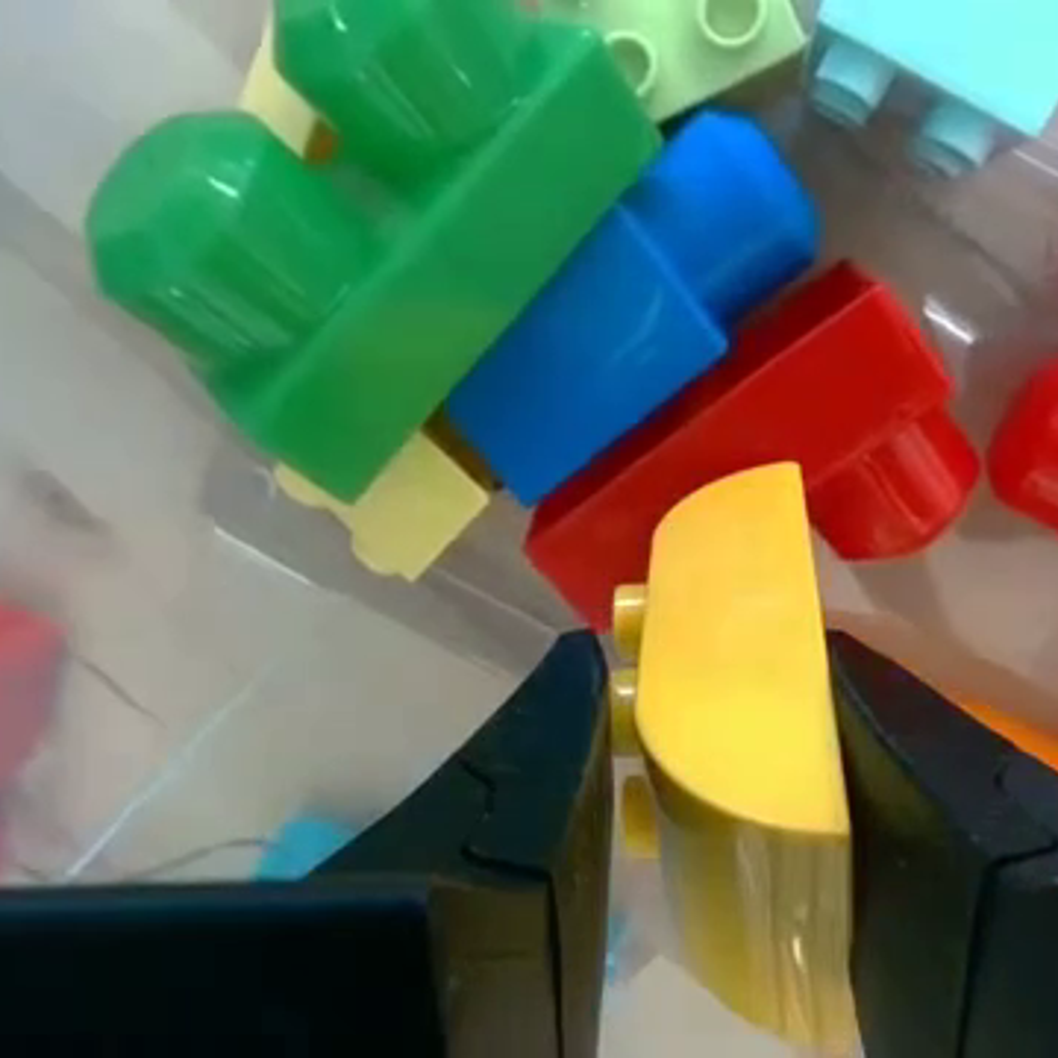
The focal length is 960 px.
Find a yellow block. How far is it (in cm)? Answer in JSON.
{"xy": [739, 736], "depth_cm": 8.8}
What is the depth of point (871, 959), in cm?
8.2
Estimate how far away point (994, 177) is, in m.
0.154
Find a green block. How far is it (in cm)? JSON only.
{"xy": [692, 45], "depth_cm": 12.9}
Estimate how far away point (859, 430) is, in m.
0.134
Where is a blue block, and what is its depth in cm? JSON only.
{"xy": [706, 236], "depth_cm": 13.0}
